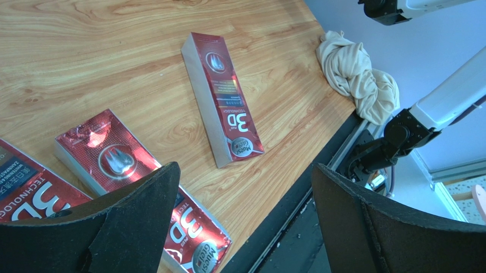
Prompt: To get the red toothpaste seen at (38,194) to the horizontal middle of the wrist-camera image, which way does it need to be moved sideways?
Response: right

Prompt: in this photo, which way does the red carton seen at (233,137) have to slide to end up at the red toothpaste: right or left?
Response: left

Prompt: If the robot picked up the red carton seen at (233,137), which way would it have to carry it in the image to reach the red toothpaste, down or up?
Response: down

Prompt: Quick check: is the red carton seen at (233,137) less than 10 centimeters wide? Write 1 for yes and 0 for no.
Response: 1

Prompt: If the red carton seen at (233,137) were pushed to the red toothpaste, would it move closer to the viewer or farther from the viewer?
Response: closer

